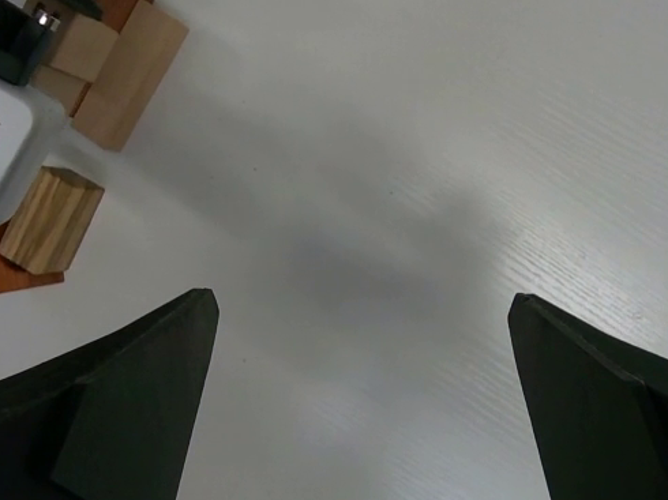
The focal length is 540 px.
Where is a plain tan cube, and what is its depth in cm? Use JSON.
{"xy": [83, 41], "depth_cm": 26.5}
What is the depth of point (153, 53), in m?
0.317
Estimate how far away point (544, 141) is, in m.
0.300
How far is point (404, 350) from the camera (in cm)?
31.3
